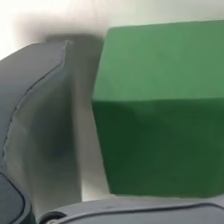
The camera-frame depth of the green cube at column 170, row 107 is 10.5 centimeters.
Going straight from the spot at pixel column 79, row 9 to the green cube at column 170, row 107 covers 5.0 centimeters.
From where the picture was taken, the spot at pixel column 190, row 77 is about 10.8 centimeters away.
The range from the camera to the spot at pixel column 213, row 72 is 10.9 centimeters.
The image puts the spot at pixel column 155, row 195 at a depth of 12.6 centimeters.
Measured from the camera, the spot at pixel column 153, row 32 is 12.7 centimeters away.
